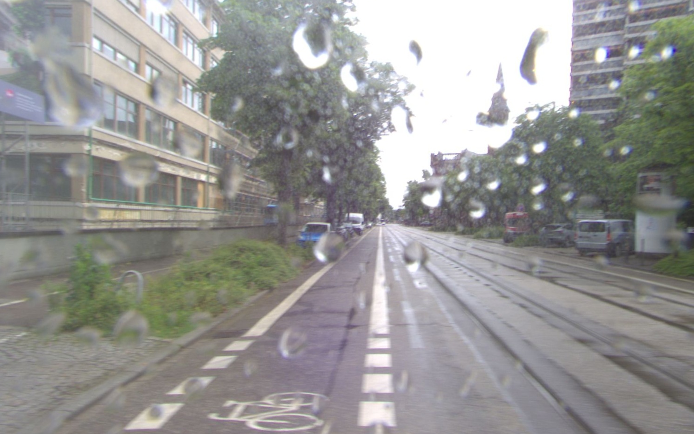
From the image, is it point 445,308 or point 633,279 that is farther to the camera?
point 633,279

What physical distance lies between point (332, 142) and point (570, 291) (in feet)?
69.6

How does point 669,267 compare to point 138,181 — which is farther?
point 138,181

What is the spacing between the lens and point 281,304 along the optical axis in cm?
858

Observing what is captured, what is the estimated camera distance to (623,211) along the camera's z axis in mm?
41587

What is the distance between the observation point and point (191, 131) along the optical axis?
137ft

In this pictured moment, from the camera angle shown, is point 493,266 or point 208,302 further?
point 493,266

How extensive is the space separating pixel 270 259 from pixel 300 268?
2.90m

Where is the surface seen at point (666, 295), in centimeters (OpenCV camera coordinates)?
(719, 171, 999)

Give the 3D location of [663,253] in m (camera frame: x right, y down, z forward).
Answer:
(14.21, 1.60, 19.98)

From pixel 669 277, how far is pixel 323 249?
14.2 m

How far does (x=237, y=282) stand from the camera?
26.4 feet

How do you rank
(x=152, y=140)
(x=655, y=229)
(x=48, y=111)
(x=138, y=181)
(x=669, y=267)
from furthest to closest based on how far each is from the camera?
(x=152, y=140) → (x=138, y=181) → (x=655, y=229) → (x=669, y=267) → (x=48, y=111)

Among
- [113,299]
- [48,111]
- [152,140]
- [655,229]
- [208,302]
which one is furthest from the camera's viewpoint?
[152,140]

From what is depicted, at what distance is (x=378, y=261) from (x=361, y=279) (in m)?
5.58

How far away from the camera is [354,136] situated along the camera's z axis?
26.6 m

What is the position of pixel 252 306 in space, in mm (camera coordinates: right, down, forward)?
(-1731, 1595, 8499)

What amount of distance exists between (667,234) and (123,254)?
21.8 metres

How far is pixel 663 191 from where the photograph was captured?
20.0 metres

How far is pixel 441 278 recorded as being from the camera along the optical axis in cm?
1229

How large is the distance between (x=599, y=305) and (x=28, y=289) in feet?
34.5

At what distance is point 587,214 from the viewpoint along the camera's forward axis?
42.9 m

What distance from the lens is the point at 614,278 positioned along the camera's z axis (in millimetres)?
13450
